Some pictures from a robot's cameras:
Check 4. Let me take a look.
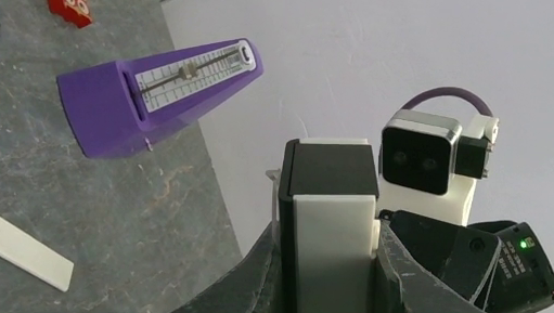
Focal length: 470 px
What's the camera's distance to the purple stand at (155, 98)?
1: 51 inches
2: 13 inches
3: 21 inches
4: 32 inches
3
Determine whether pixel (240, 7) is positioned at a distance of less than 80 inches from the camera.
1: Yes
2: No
1
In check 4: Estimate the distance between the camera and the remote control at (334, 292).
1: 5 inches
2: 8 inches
1
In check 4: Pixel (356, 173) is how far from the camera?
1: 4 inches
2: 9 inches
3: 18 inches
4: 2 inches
1
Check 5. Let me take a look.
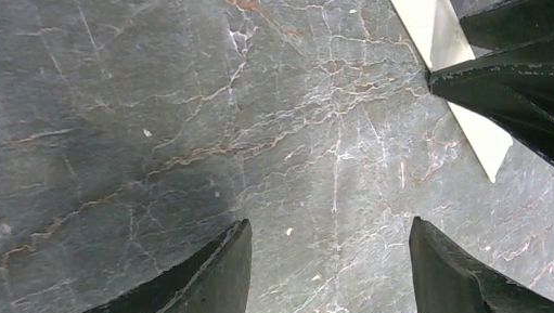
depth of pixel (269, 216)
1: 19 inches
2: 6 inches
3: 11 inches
2
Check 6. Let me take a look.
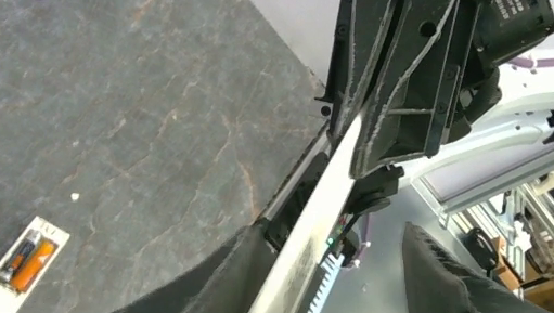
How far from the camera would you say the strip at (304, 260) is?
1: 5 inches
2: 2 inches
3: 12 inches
1
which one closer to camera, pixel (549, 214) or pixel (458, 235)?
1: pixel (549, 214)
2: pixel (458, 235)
2
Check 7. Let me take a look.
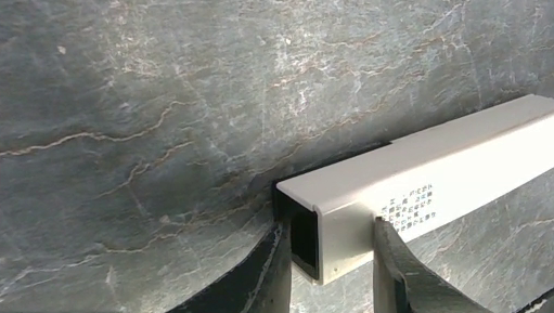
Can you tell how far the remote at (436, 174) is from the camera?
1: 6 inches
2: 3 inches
1
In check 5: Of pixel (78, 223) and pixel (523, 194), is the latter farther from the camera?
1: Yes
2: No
1
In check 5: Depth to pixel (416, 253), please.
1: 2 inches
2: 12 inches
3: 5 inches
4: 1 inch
3
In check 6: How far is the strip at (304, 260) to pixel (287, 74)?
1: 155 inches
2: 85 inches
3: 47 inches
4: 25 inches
4
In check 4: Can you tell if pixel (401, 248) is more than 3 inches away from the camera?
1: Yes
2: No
1
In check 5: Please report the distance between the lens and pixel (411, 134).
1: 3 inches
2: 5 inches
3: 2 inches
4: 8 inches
4
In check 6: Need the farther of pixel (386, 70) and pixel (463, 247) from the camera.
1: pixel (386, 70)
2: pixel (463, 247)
2
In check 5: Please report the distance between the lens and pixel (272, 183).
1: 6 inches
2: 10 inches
1
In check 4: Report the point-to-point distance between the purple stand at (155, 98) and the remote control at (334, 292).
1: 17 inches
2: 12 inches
1
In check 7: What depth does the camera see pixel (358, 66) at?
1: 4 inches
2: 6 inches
2
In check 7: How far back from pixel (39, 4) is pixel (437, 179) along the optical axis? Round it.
2 inches
